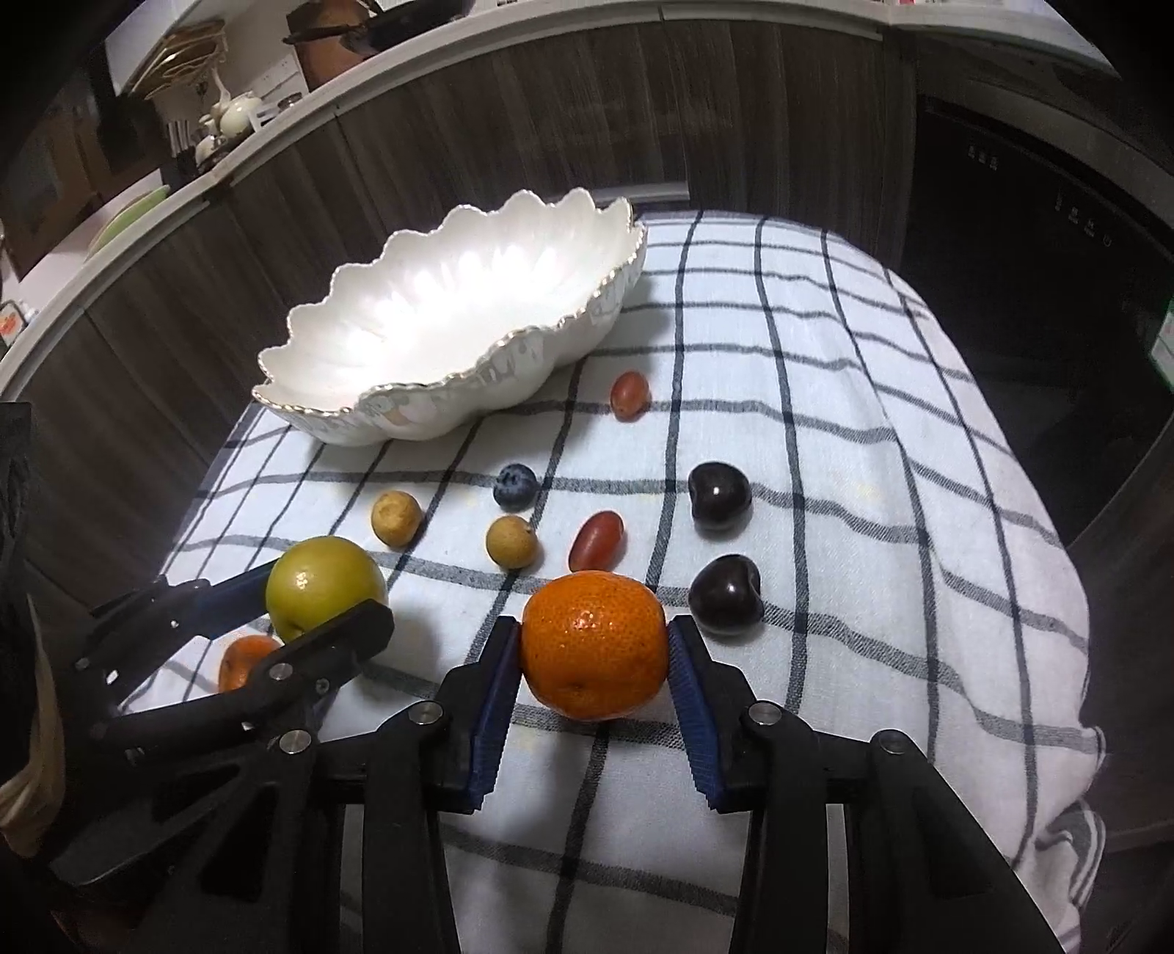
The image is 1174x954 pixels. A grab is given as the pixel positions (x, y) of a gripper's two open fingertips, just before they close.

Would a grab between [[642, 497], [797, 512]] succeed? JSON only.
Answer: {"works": true}

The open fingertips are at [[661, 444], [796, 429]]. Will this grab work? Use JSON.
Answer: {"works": false, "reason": "misses"}

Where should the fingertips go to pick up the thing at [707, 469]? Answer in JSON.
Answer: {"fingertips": [[666, 509], [773, 498]]}

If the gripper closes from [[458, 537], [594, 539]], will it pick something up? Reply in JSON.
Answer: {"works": false, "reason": "blocked"}

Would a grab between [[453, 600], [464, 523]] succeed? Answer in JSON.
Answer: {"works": false, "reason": "misses"}

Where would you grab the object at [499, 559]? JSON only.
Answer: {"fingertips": [[478, 580], [558, 522]]}

